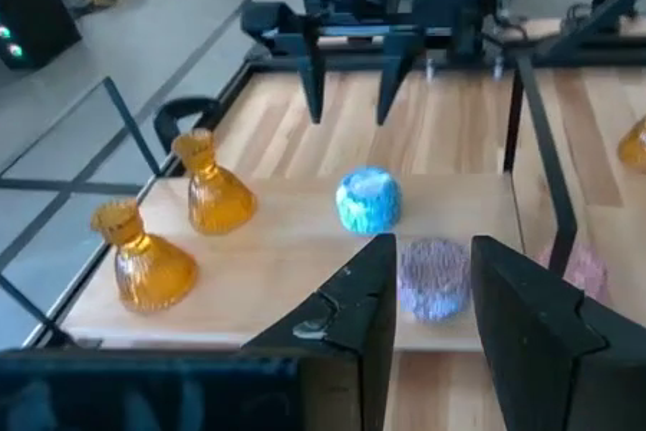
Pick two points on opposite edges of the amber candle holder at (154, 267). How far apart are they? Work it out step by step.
Physical size ≈ 9.8 cm
Opposite edges: (126, 200), (168, 307)
Apparent size = √((168 − 126)² + (307 − 200)²) = 115 px
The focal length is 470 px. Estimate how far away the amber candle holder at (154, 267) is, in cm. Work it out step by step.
Distance from the camera = focal length × physical size ÷ apparent size = 470 × 9.8 ÷ 115 = 40.1 cm
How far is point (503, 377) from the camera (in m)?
0.085
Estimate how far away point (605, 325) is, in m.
0.065
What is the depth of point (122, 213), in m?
0.368
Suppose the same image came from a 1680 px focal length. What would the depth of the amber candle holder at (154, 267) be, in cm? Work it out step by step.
Distance from the camera = focal length × physical size ÷ apparent size = 1680 × 9.8 ÷ 115 = 143.2 cm
